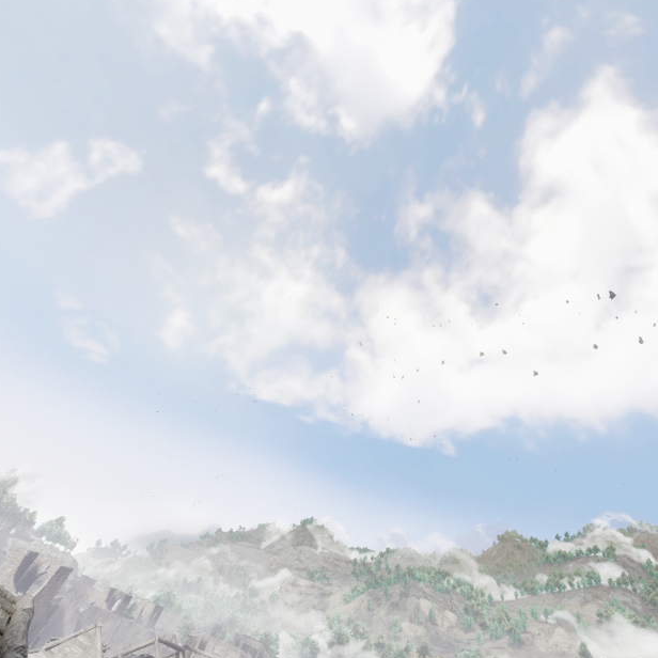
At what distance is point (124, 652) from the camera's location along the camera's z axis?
125 feet

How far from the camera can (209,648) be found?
189 feet

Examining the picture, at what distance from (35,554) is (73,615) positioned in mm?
25832

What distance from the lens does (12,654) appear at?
7610mm

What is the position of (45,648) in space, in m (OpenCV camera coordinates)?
(-25.83, 29.03, 32.11)

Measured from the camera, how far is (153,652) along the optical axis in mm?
70900

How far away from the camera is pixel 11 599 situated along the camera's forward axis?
42.0 ft

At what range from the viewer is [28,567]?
164ft

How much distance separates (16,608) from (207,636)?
69.4 m

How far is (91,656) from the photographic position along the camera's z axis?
30.7 metres

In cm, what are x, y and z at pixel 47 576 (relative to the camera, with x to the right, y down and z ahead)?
(-3979, 3474, 4970)

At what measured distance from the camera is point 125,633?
71.8 metres

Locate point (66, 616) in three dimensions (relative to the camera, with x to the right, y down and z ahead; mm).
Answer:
(-48409, 52899, 64945)

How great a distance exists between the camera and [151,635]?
72.3 meters
